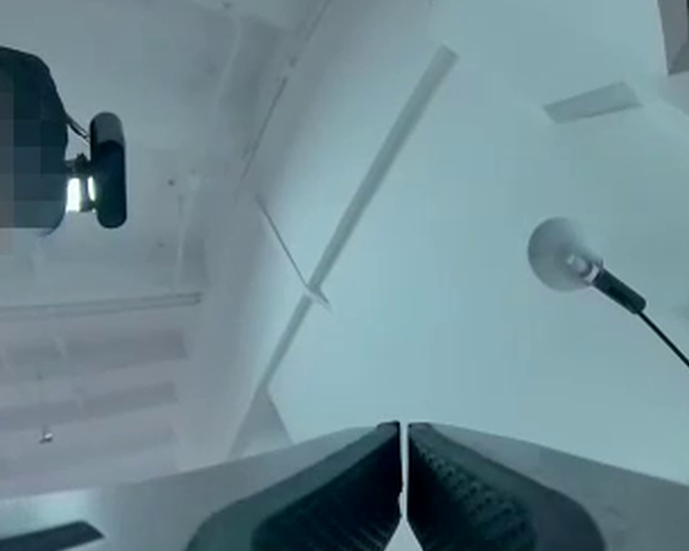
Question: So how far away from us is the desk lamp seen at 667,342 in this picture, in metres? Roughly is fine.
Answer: From the viewpoint of this photo, the desk lamp seen at 667,342 is 0.54 m away.

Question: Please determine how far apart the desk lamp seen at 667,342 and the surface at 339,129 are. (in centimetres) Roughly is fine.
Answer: The direct distance between the desk lamp seen at 667,342 and the surface at 339,129 works out to 134 cm.

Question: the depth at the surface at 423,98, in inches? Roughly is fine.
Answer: In this image, the depth of the surface at 423,98 is roughly 42 in.

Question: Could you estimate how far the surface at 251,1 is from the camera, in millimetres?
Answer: From where the picture was taken, the surface at 251,1 is about 1317 mm away.

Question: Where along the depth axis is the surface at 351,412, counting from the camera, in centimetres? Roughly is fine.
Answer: The camera is separated from the surface at 351,412 by 153 cm.

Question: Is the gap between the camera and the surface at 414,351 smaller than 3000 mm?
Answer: yes

